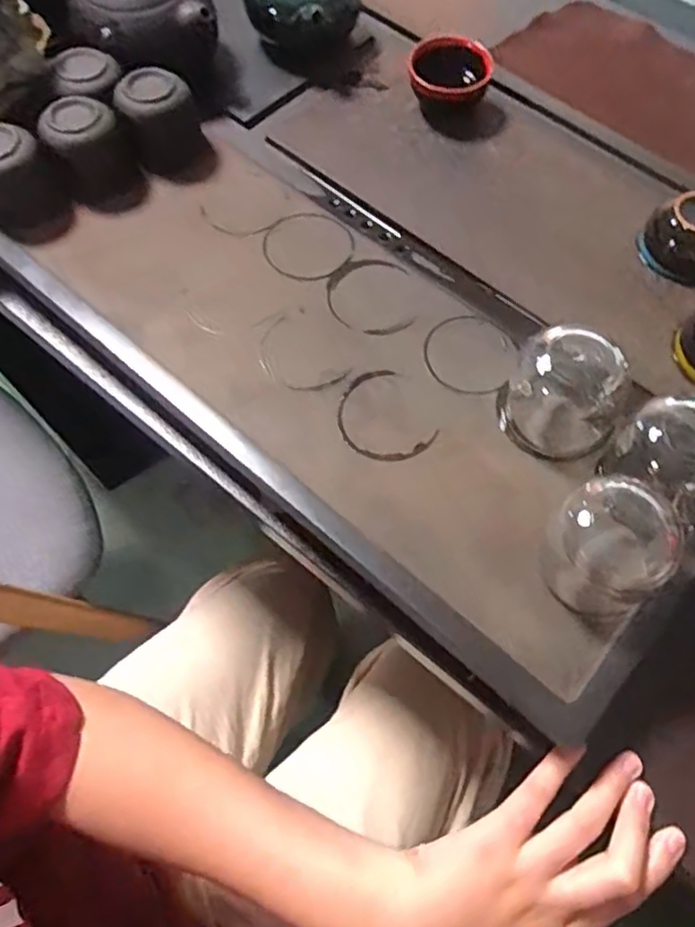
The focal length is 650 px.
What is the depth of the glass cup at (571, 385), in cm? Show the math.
Opposite edges: (595, 332), (536, 456)
True size ≈ 7.5 cm
Size in the image = √((595 - 536)² + (456 - 332)²) = 137 px
Depth = focal length × true size / size in the image = 650 × 7.5 / 137 = 35.6 cm
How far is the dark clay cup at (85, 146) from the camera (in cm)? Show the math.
Opposite edges: (58, 98), (130, 207)
True size ≈ 8.4 cm
Size in the image = √((130 - 58)² + (207 - 98)²) = 131 px
Depth = focal length × true size / size in the image = 650 × 8.4 / 131 = 41.7 cm
